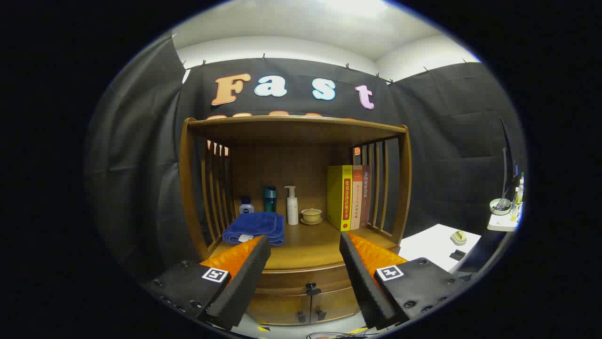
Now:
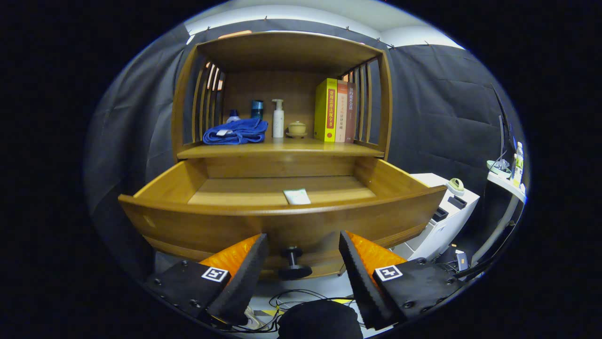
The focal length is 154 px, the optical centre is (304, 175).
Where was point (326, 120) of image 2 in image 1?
[342, 212]
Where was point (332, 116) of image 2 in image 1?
[348, 208]
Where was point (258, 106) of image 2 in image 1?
[271, 195]
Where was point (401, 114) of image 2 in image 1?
hidden
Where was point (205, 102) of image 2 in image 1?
[215, 191]
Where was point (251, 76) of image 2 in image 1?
[259, 153]
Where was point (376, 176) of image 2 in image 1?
hidden
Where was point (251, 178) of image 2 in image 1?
hidden
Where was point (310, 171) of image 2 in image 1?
hidden
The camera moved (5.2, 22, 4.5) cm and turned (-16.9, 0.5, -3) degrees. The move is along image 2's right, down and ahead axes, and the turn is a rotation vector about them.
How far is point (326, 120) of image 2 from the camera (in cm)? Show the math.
In image 1: (342, 212)
Lens distortion: too large to triangulate
Estimated depth ≈ 50.4 cm
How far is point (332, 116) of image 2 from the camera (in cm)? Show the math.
In image 1: (348, 208)
Lens distortion: too large to triangulate
Estimated depth ≈ 50.0 cm
